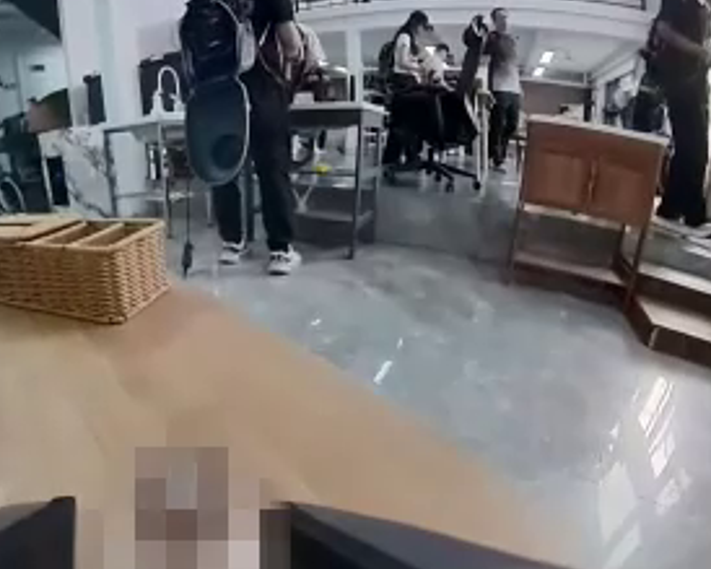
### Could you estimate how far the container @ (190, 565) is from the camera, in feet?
About 0.5ft.

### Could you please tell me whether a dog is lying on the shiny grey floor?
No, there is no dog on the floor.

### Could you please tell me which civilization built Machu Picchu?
The Inca

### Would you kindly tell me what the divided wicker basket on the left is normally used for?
It is normally used for storing and sorting small items.

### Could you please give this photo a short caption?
People in a bright, busy indoor space

